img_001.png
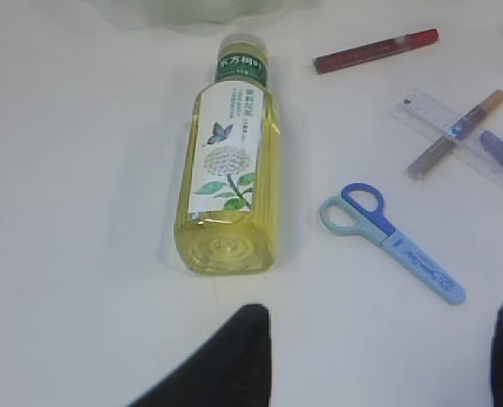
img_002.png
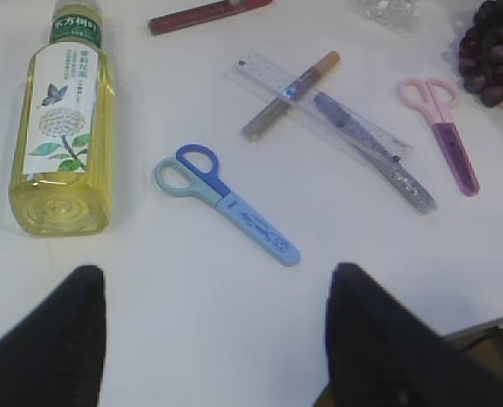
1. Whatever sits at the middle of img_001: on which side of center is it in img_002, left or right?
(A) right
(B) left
B
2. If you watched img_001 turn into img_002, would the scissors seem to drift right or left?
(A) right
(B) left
B
